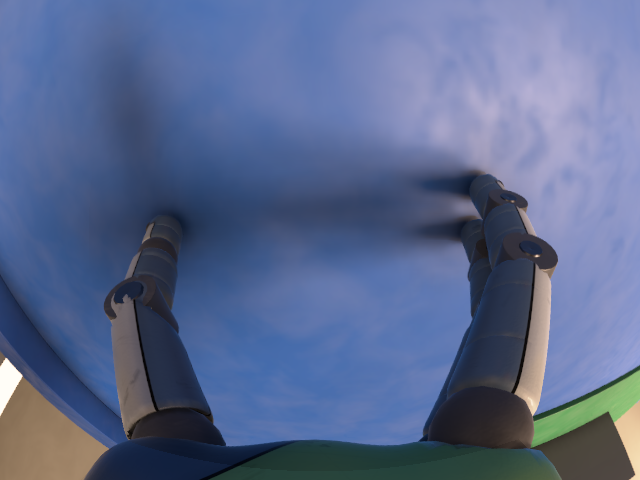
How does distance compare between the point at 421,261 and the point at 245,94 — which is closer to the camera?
the point at 245,94

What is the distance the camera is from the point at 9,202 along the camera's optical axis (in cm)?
12.4

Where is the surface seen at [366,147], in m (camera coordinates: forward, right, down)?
(0.114, 0.019, -0.037)

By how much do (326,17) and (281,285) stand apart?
0.13m

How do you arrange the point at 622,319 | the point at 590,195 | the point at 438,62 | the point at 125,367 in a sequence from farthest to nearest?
the point at 622,319
the point at 590,195
the point at 438,62
the point at 125,367

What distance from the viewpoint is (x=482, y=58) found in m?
0.09

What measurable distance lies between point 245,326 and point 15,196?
189 millimetres

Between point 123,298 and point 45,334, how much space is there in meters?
0.28

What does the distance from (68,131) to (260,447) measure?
164 millimetres

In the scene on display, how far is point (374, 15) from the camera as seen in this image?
86 millimetres

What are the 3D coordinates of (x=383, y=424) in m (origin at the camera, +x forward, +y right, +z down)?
(0.251, 0.064, 0.185)

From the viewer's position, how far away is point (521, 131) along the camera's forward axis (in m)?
0.10

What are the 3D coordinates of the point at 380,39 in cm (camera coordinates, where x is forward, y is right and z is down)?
(9.1, 2.3, -7.5)

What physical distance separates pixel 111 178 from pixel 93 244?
5.1cm

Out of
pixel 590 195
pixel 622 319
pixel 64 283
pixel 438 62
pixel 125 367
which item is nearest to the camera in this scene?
pixel 125 367

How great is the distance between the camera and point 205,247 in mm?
141

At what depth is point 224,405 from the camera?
0.768 feet

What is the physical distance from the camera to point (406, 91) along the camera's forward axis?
3.98 inches

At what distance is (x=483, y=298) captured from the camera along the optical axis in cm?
6.2

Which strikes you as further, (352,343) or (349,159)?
(352,343)

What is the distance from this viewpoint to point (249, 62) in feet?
0.32

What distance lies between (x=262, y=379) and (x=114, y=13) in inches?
9.59

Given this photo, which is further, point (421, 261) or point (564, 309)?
point (564, 309)
